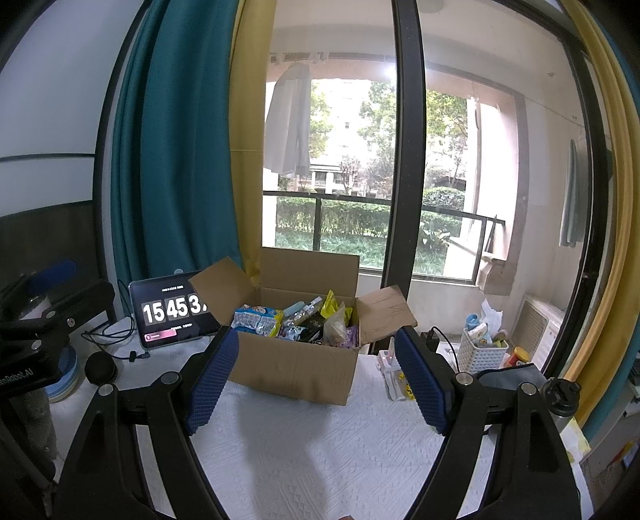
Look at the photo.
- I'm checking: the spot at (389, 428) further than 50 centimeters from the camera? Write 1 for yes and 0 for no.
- 0
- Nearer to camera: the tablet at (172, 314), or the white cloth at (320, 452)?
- I'd say the white cloth.
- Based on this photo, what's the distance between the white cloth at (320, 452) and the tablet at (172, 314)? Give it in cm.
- I'd say 48.4 centimeters.
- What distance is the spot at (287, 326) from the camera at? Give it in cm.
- Maybe 52.0 centimeters.
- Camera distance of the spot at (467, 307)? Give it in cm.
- 188.7 centimeters or so.
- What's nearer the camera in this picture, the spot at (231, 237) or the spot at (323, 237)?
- The spot at (231, 237) is nearer.
